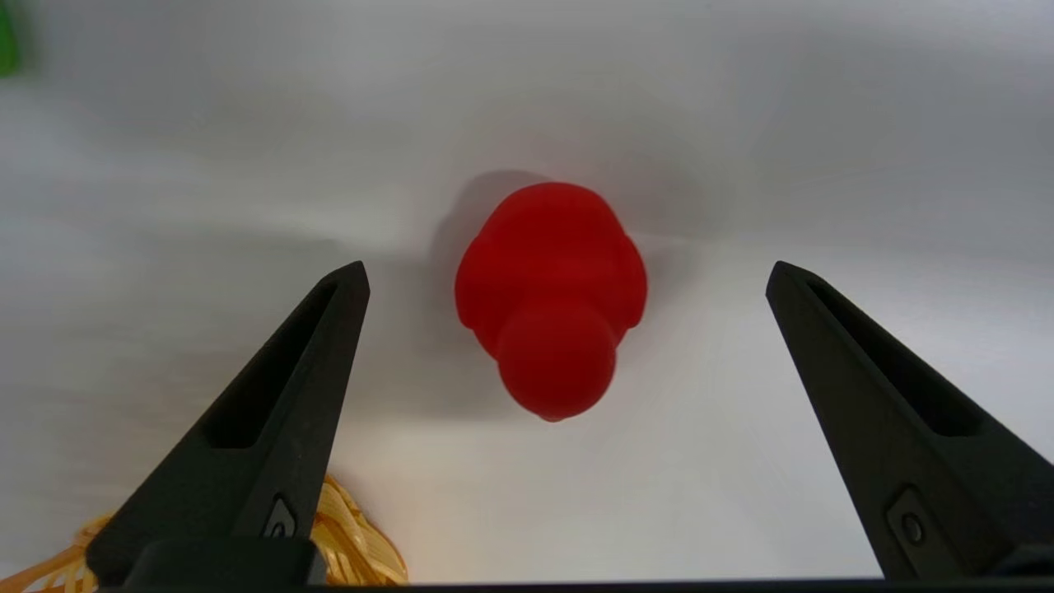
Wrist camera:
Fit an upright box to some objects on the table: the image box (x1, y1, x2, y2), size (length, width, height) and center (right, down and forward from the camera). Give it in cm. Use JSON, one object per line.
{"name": "red toy figure", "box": [455, 183, 646, 422], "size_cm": [4.2, 4.1, 3.9], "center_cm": [0.6, -0.3, 12.5]}

